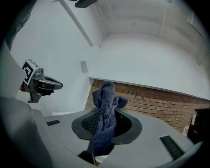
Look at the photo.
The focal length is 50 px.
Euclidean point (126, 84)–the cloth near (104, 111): 72.8 centimeters
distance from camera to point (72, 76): 72.1 centimeters
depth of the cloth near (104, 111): 8.7 centimeters
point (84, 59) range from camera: 88.6 centimeters
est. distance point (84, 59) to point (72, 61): 27.0 centimeters
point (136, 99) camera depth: 67.1 centimeters
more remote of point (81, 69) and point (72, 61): Point (81, 69)
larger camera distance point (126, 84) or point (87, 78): Point (87, 78)
